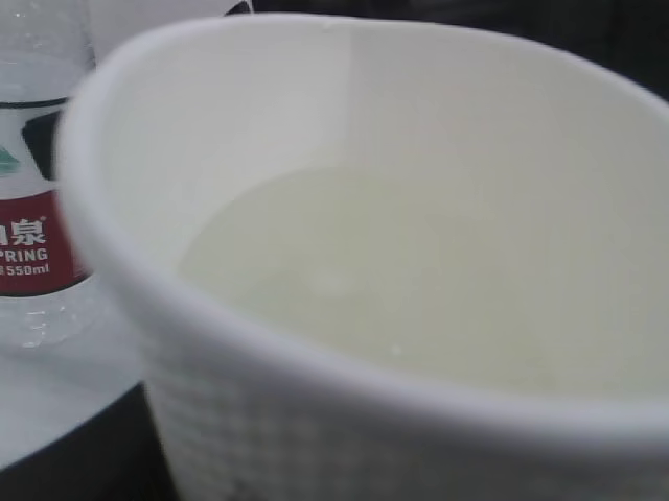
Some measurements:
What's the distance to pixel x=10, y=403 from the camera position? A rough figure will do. The camera is 22 cm from pixel x=10, y=403.
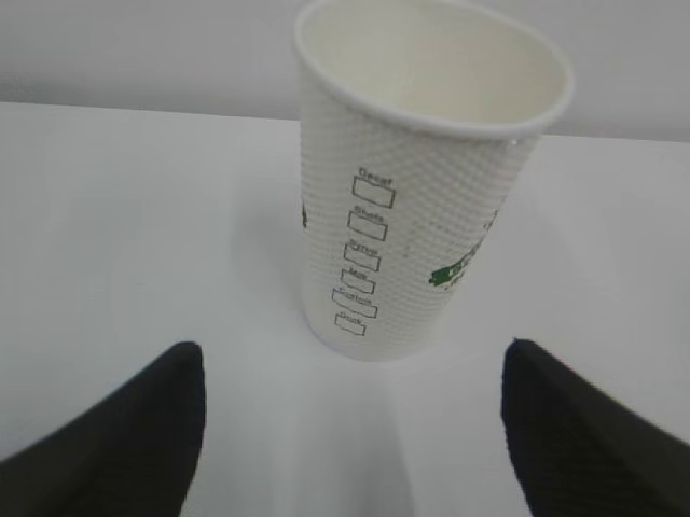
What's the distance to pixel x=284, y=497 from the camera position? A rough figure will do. The camera is 17 cm from pixel x=284, y=497.
